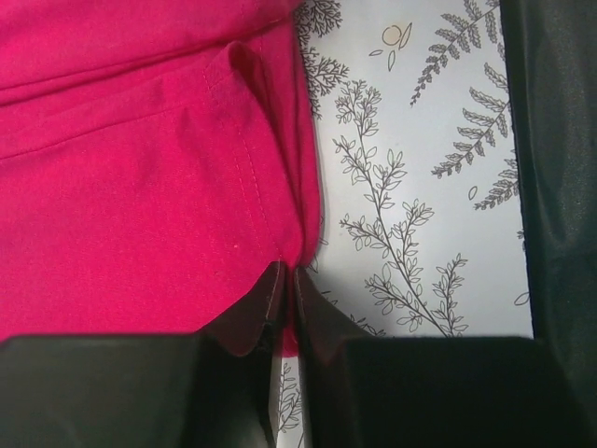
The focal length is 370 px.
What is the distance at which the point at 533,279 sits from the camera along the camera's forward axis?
0.132m

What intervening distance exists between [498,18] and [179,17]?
126mm

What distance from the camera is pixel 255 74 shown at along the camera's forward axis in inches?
5.81

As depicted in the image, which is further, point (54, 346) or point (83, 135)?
point (83, 135)

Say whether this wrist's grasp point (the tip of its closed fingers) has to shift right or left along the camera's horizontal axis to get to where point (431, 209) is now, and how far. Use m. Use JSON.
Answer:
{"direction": "right", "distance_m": 0.055}

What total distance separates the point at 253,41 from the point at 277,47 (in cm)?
1.1

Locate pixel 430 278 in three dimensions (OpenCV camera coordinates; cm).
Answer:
(5.4, 2.0, 14.1)

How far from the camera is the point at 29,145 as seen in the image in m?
0.177

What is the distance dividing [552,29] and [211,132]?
133 mm

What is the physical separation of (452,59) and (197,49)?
0.342ft

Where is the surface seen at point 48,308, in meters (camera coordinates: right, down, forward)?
(-0.123, 0.041, 0.183)

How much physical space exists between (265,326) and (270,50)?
11.3cm

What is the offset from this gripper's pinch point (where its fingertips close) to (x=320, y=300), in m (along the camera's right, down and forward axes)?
(0.010, 0.002, -0.047)

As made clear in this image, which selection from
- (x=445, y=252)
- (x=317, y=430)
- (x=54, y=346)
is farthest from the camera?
(x=445, y=252)

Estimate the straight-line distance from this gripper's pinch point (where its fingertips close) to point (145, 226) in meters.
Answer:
0.070

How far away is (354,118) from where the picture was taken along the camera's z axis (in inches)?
5.74

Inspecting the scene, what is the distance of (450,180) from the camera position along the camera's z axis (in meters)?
0.138

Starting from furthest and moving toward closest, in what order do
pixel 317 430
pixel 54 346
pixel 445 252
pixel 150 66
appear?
pixel 150 66 > pixel 445 252 > pixel 317 430 > pixel 54 346

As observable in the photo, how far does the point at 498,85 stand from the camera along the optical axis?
0.133 metres

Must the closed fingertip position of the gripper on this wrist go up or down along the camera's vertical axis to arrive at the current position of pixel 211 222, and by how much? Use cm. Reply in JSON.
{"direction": "up", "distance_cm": 2.0}

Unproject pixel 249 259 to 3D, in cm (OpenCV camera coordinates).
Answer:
(-1.8, 1.3, 15.5)

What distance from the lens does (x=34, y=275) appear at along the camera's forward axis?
185mm

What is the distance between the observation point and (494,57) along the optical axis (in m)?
0.133

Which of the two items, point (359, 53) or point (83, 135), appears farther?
point (83, 135)

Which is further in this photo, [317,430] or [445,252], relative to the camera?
[445,252]

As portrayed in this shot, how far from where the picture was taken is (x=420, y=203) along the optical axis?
14.1 cm

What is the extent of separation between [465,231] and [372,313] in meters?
0.047
